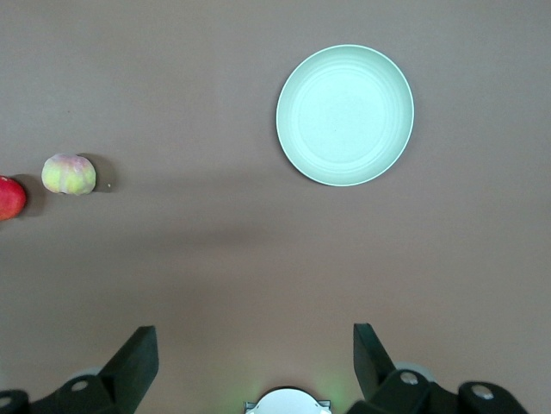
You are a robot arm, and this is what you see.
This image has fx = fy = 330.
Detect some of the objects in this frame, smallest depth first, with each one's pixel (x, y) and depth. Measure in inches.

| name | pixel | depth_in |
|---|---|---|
| light green plate | [344, 116] | 22.0 |
| red apple | [13, 197] | 22.3 |

